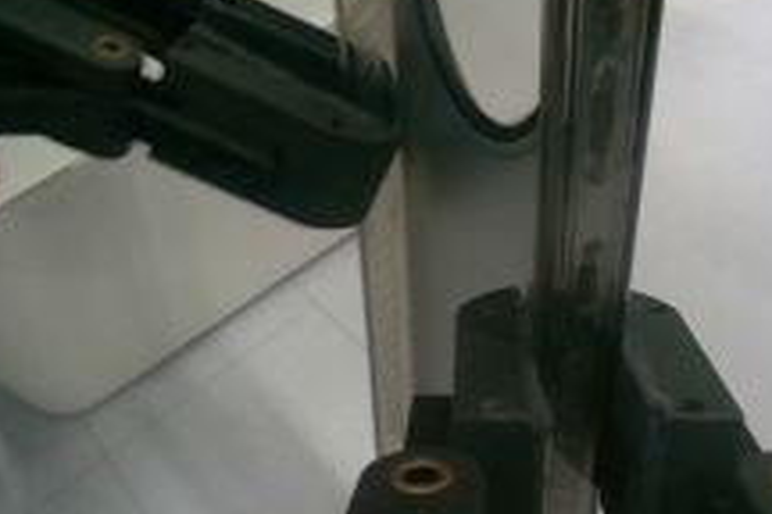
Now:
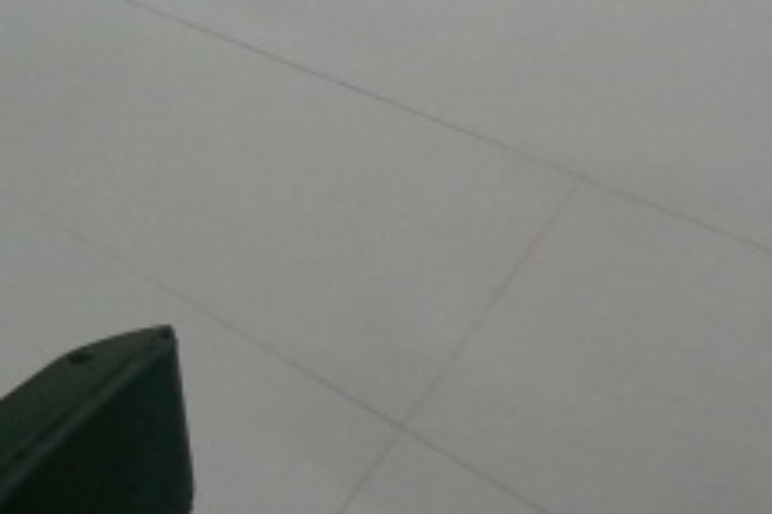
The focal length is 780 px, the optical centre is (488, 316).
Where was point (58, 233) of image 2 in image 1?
out of view
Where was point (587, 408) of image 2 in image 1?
out of view
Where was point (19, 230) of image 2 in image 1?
out of view
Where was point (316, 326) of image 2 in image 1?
out of view
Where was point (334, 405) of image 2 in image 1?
out of view
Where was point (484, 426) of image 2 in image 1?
out of view
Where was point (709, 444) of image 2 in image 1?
out of view
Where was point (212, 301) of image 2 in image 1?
out of view
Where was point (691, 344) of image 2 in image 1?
out of view
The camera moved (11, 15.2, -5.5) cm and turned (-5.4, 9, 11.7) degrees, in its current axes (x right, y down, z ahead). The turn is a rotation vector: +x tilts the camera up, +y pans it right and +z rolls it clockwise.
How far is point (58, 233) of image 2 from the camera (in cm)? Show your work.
Same point in image 1: out of view, so can't triangulate
Depth by eye ≈ 25.0 cm
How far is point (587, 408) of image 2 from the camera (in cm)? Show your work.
Same point in image 1: out of view, so can't triangulate
Depth by eye ≈ 19.7 cm
